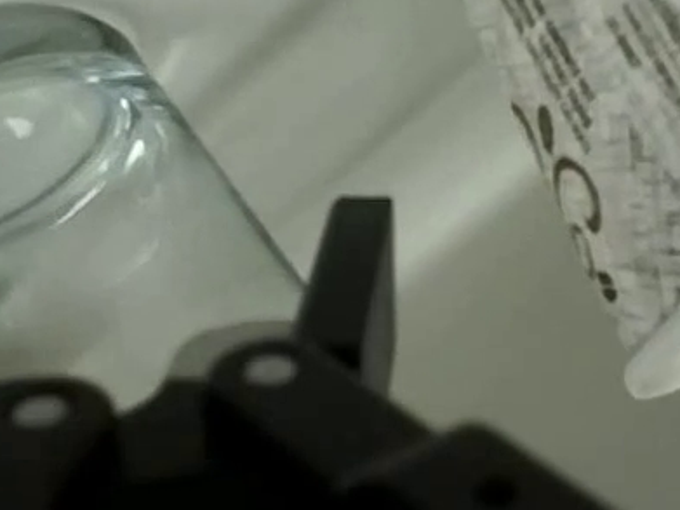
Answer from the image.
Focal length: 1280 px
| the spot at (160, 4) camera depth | 24.6 cm |
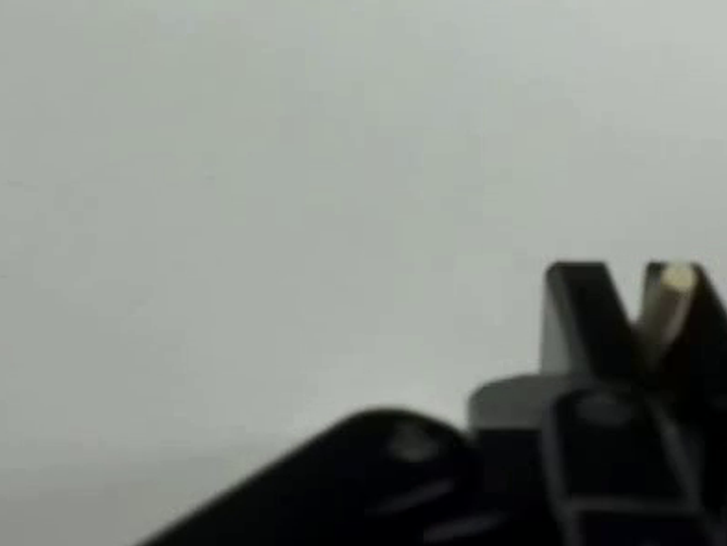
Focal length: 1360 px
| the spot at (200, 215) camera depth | 31.6 cm |
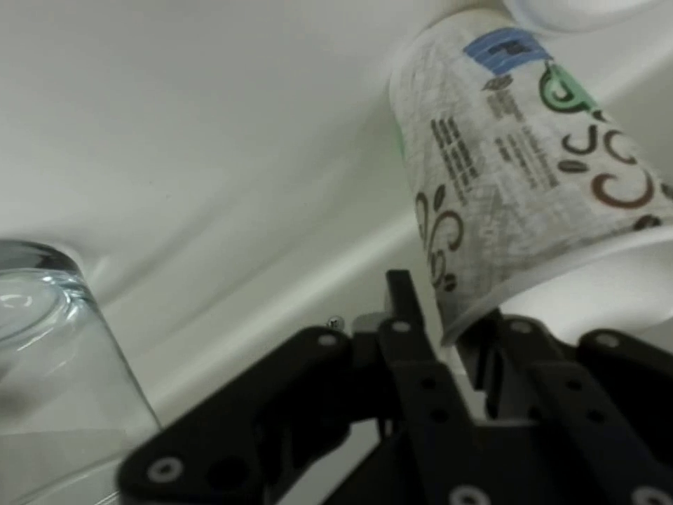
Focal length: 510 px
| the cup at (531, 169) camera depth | 13.8 cm |
